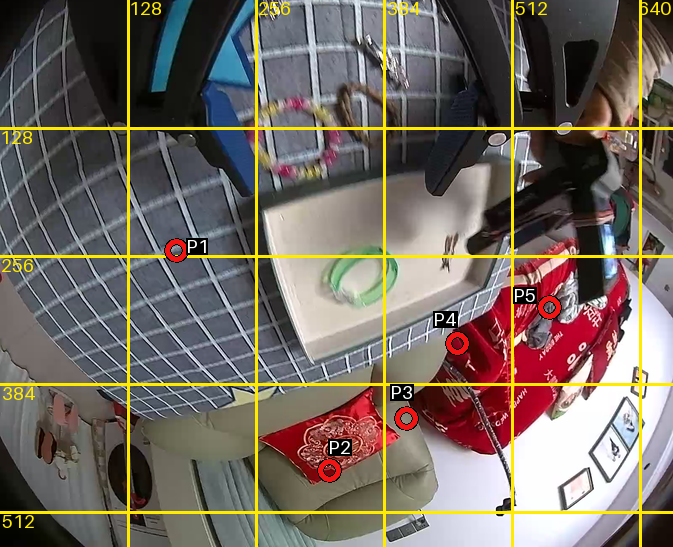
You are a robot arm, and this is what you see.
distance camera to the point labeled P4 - 82.9 cm
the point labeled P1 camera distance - 18.9 cm
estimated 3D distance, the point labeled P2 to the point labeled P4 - 69.2 cm
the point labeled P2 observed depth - 75.1 cm
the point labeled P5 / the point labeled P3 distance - 99.8 cm
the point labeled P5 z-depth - 110.9 cm
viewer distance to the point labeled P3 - 98.3 cm
